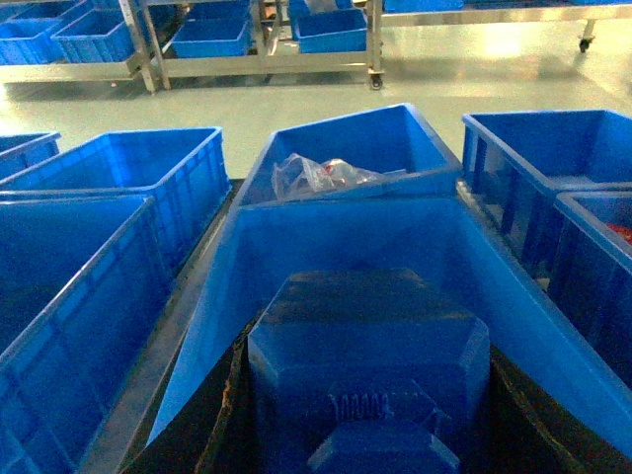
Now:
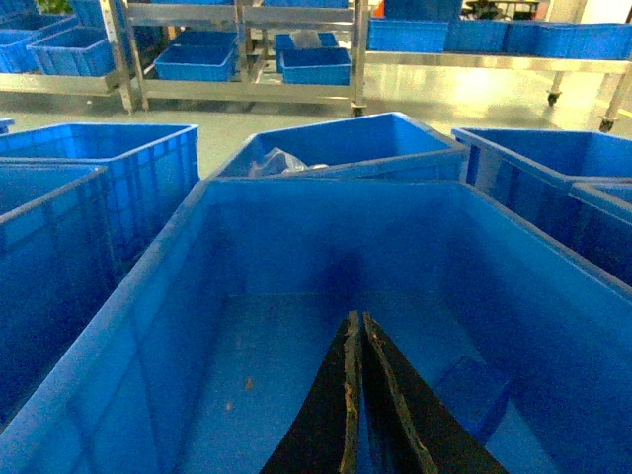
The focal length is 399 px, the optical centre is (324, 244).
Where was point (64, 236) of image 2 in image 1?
[128, 264]
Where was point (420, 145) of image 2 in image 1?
[425, 148]
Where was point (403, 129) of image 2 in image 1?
[412, 127]
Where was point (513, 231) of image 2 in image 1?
[492, 255]
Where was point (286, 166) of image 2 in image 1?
[304, 170]
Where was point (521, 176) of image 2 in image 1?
[519, 176]
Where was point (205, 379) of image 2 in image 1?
hidden
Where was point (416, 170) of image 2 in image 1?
[417, 186]
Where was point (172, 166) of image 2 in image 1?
[203, 173]
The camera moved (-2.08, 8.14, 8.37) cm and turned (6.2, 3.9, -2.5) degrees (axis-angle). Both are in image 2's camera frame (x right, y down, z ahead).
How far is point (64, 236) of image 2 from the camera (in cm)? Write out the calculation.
In image 1: (128, 264)
Lens distortion: small
Corrected for the turn = (128, 264) rotated by (-6.2, -3.9, 2.5) degrees = (89, 300)
Shift in y = 300 - 236 = 64 px
Pixels from centre = 300 - 244 = 56 px
Depth = (focal length * move down - pixels from centre * move ahead) / shift = (399 * 8.14 - 56 * 8.37) / 64 = (3247.86 - 468.72) / 64 = 2779.14 / 64 = 43.4 cm
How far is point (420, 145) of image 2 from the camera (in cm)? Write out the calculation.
In image 1: (425, 148)
Lens distortion: small
Corrected for the turn = (425, 148) rotated by (-6.2, -3.9, 2.5) degrees = (398, 197)
Shift in y = 197 - 145 = 52 px
Pixels from centre = 197 - 244 = -47 px
Depth = (focal length * move down - pixels from centre * move ahead) / shift = (399 * 8.14 - (-47) * 8.37) / 52 = (3247.86 - (-393.39)) / 52 = 3641.25 / 52 = 70.0 cm
